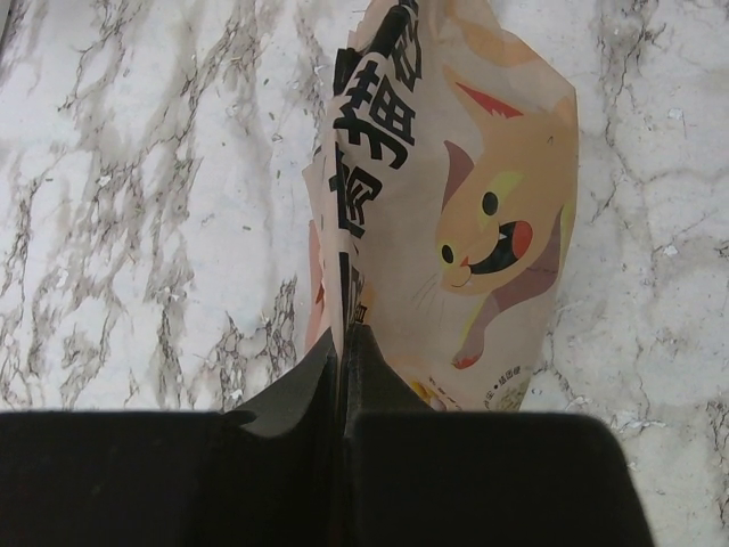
Input: Can you measure the spot at pixel (219, 30) to the spot at pixel (473, 356), in cm?
Output: 32.1
Input: I need to know which is nearer the camera, the spot at pixel (473, 356) or the spot at pixel (264, 222).
Output: spot at pixel (473, 356)
Input: Tell me if the spot at pixel (532, 296) is nearer to the camera than 40 centimetres. Write 1 for yes and 0 for no.
Output: 1
Input: Does the spot at pixel (533, 47) lie farther from the camera than the spot at pixel (219, 30)? Write 1 for yes and 0 for no.
Output: 0
Input: What's the distance to the spot at pixel (310, 33) from the camera position, in cm?
Output: 32.7
Input: does the camera sit more than 20 centimetres from the spot at pixel (75, 310)
Write 1 for yes and 0 for no.
Output: 1
